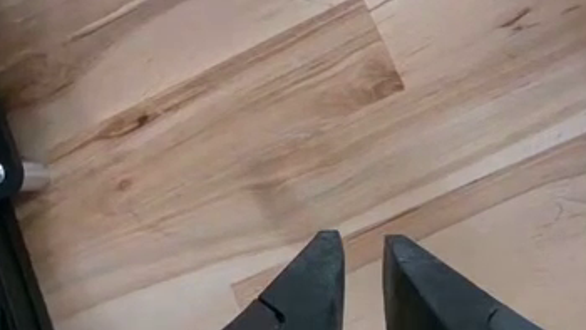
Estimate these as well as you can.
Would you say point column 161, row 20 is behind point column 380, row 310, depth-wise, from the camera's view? Yes
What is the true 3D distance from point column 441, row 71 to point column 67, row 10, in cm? 17.1
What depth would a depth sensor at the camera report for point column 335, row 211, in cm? 21.8
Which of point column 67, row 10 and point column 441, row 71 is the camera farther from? point column 67, row 10
